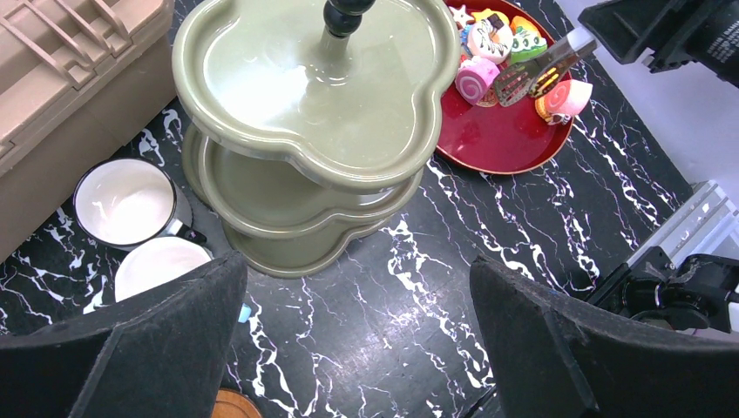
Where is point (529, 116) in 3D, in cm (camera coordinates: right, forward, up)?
(26.6, 59.7, 15.4)

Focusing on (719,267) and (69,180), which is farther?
(719,267)

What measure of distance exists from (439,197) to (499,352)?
42.9cm

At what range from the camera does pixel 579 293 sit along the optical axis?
1.824ft

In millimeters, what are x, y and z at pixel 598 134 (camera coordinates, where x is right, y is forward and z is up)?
(396, 627, 132)

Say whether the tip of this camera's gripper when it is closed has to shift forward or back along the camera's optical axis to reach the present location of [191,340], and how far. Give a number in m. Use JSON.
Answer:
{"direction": "back", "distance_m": 0.048}

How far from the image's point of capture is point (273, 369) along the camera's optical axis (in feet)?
1.44

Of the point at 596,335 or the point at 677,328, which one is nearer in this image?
the point at 596,335

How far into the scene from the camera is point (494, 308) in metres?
0.12

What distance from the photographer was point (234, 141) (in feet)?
0.76

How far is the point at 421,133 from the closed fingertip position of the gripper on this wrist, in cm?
14.2

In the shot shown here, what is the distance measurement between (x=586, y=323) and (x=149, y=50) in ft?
1.35

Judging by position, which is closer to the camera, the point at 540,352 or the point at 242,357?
the point at 540,352

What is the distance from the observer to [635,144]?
0.64 metres

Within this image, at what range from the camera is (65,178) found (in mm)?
386

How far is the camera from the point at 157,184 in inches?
14.48

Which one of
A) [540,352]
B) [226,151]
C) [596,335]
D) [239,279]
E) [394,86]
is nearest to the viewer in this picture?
[596,335]

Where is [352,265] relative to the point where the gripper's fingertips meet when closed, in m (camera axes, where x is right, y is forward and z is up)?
(-0.011, 0.337, -0.050)

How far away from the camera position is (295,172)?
344 millimetres

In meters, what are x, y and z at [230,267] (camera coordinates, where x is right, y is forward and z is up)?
(-0.046, 0.130, -0.019)

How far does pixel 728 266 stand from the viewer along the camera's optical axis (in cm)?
44.7

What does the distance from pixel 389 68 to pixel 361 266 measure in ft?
0.91

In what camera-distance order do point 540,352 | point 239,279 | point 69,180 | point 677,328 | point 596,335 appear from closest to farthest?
point 596,335 → point 540,352 → point 239,279 → point 69,180 → point 677,328

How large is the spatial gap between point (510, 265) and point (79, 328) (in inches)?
21.26

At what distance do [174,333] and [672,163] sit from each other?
0.82 m

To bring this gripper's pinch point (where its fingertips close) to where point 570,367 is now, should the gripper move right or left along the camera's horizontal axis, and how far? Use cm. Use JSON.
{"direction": "right", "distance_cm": 4.5}

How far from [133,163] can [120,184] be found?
2.7 centimetres
